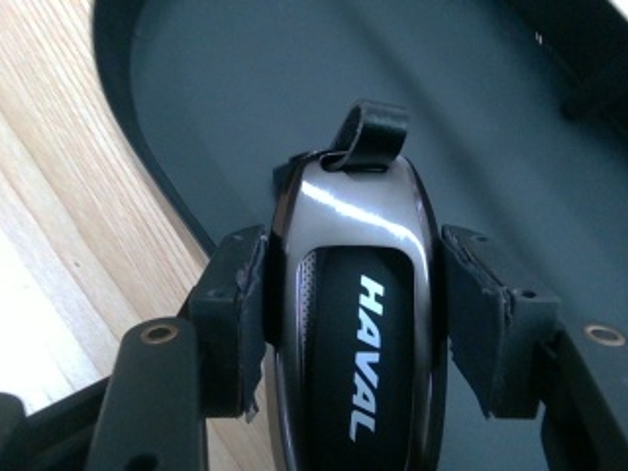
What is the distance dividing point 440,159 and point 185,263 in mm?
100

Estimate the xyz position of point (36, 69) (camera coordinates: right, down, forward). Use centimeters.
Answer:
(-10.6, -6.3, 16.2)

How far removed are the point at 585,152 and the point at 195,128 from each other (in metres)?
0.147

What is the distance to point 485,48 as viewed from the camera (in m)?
0.167

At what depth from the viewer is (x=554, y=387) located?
0.066m

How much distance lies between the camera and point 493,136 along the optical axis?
0.160 meters

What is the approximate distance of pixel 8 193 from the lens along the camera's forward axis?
0.503ft

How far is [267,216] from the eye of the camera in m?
0.153

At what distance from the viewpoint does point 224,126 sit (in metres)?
0.159

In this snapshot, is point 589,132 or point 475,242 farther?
point 589,132

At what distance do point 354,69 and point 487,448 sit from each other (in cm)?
14.3

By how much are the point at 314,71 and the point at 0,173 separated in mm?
121

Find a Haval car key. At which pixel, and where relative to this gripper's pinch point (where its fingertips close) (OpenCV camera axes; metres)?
(358,324), offset (-0.001, 0.011, -0.029)

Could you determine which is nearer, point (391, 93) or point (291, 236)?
point (291, 236)

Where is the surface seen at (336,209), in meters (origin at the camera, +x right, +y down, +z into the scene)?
(0.005, -0.005, 0.088)

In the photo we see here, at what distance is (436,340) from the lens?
0.085m

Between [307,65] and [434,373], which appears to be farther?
[307,65]

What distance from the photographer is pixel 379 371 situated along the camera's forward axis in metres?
0.082
